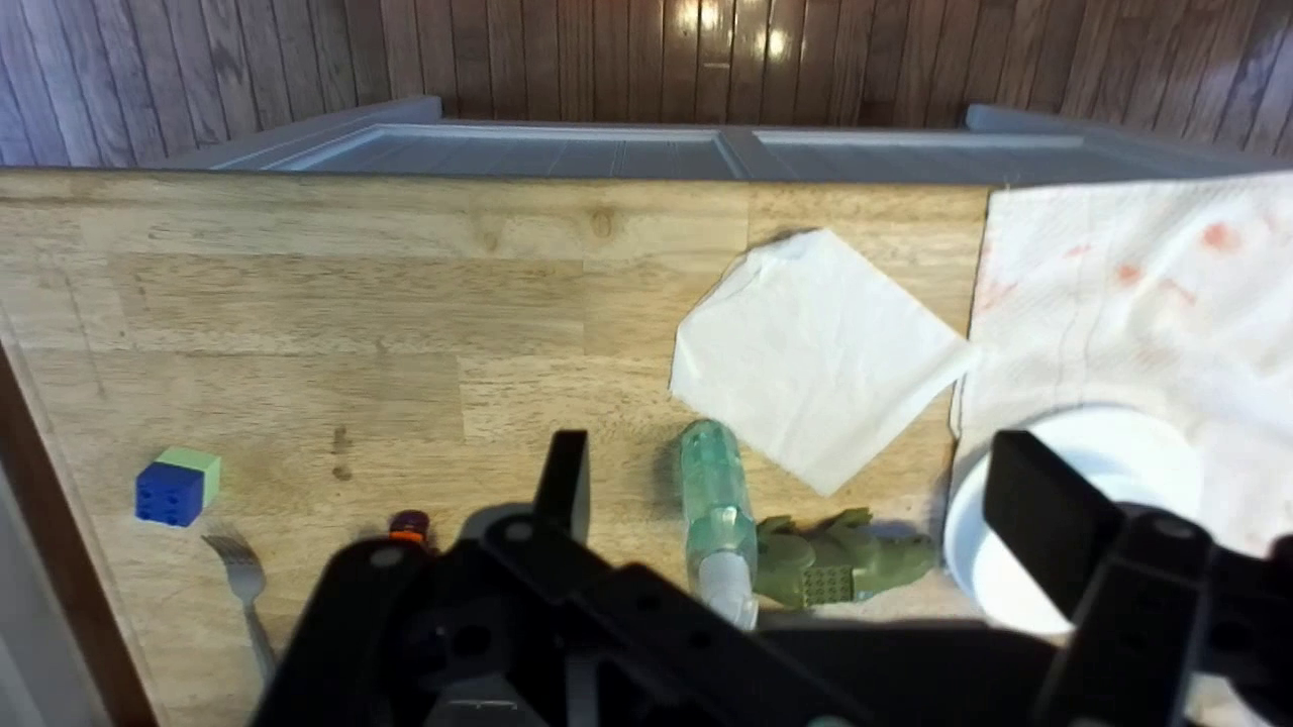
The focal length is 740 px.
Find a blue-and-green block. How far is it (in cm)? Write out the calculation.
Position in the image: (177, 483)
Endpoints: (168, 524), (185, 449)
Apparent size = √((185 - 168)² + (524 - 449)²) = 77 px
Real size ≈ 5.1 cm
Distance = focal length × real size / apparent size = 740 × 5.1 / 77 = 49.0 cm
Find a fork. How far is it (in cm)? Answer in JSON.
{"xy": [235, 553], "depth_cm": 53.0}
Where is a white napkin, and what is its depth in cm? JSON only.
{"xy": [819, 356], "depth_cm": 47.7}
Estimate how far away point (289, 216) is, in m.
0.431
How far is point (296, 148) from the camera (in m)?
0.689
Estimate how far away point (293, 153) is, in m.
0.671
